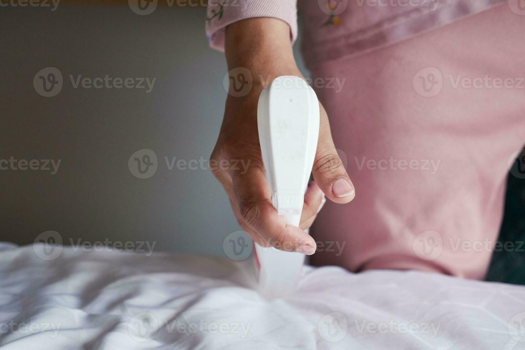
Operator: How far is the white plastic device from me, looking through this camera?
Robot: 382 millimeters
